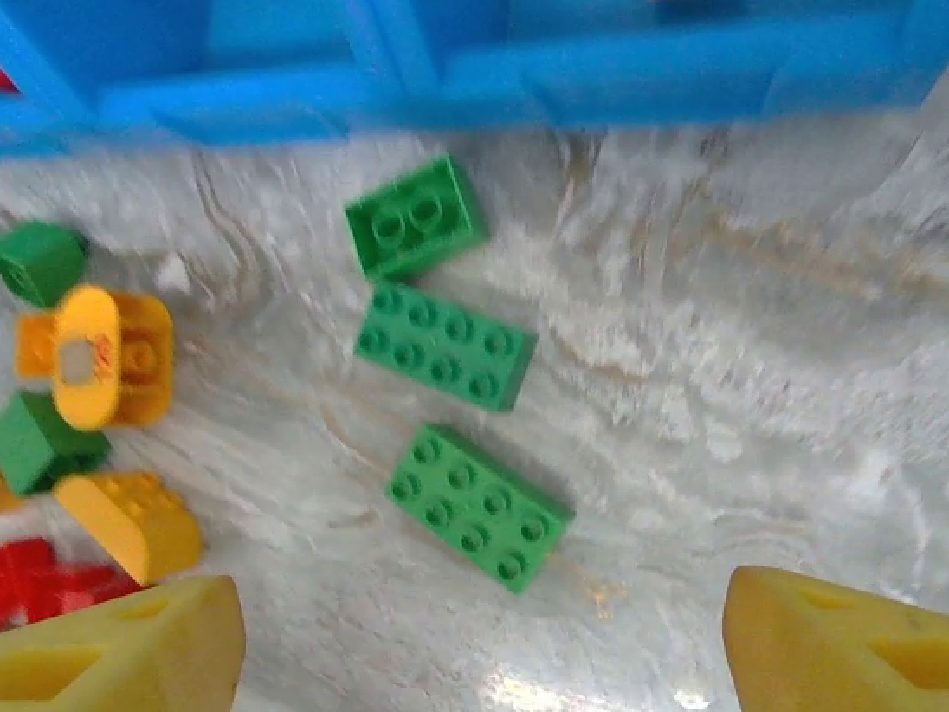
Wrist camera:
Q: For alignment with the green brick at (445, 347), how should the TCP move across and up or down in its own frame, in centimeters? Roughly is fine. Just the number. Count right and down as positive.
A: -1, 3
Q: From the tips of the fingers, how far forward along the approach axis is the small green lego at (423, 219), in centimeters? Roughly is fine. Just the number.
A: 19
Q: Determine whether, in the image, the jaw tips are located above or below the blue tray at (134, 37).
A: below
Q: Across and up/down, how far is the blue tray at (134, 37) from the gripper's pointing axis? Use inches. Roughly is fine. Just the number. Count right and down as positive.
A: -6, -3
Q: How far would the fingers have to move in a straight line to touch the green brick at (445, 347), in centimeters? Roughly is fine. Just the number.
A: 16
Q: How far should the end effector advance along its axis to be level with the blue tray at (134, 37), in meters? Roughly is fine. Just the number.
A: 0.24
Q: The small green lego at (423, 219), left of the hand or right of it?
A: left
